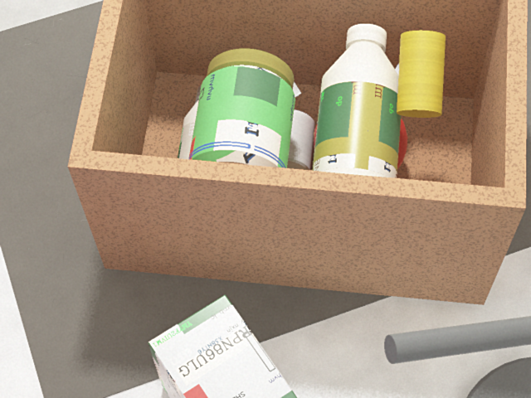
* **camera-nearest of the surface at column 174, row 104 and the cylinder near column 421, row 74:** The cylinder near column 421, row 74.
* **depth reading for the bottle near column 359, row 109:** 0.794 metres.
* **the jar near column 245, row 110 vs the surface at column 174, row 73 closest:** The jar near column 245, row 110.
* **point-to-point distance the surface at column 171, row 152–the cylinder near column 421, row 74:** 0.242 metres.
